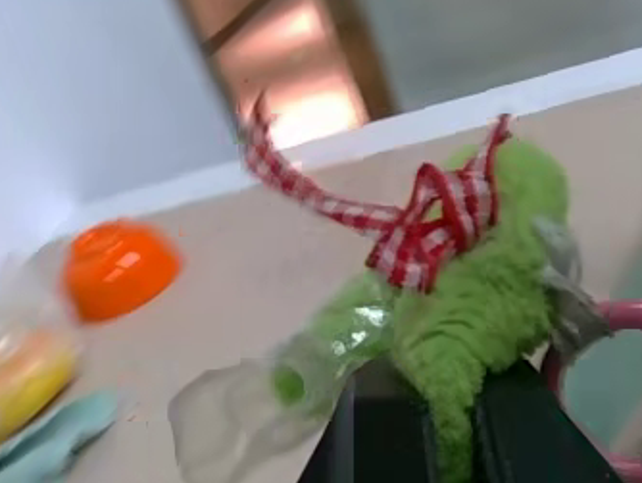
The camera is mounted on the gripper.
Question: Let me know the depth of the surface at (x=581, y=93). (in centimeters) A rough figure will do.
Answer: Depth: 65 cm.

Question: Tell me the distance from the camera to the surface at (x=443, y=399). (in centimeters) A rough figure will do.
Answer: That's 7 cm.

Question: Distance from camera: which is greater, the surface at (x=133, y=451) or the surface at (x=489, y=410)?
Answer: the surface at (x=133, y=451)

